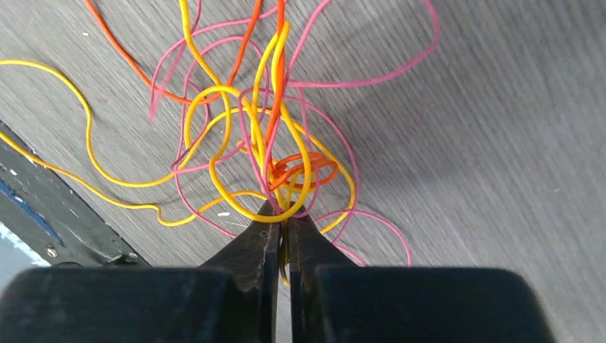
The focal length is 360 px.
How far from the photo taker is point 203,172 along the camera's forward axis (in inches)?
7.35

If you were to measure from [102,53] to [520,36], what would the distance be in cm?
17.1

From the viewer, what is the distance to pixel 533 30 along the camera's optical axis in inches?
4.36

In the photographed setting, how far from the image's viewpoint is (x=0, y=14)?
167 millimetres

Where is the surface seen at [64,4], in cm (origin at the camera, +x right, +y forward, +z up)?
(-10.7, 15.3, 7.5)

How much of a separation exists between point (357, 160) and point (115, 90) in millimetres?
123

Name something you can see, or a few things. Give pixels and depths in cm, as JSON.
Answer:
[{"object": "grey wood-grain table", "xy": [516, 134], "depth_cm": 13.0}]

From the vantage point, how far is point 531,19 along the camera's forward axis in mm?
109

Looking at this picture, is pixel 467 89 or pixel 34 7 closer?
pixel 467 89

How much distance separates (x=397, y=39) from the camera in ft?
0.404

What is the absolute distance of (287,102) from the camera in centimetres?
14.9

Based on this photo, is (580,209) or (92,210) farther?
(92,210)

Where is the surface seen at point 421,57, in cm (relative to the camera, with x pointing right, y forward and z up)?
(4.1, 12.4, 4.0)

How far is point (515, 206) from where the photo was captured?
14.6 centimetres

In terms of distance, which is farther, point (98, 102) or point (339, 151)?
point (98, 102)

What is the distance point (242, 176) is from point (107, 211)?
117mm

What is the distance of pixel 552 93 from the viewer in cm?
11.9

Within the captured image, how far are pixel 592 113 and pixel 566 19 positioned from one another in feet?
0.110
